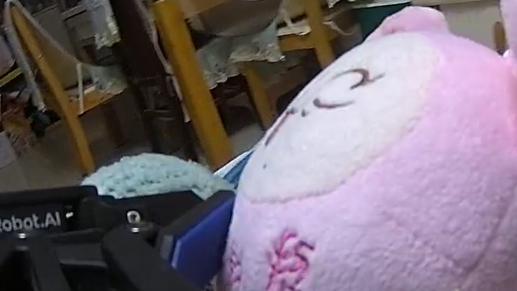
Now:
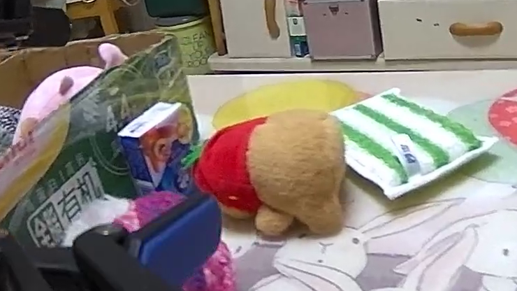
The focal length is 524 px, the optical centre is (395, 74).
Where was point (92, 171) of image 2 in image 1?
out of view
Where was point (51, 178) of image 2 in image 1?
out of view
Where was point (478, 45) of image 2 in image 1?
out of view
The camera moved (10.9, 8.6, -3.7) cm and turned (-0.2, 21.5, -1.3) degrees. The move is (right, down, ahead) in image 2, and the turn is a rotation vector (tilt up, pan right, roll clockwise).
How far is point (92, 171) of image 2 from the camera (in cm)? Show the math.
Match in image 1: out of view, so can't triangulate
Depth by eye ≈ 27.6 cm
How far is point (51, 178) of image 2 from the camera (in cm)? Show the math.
Match in image 1: out of view, so can't triangulate
Depth by eye ≈ 23.9 cm
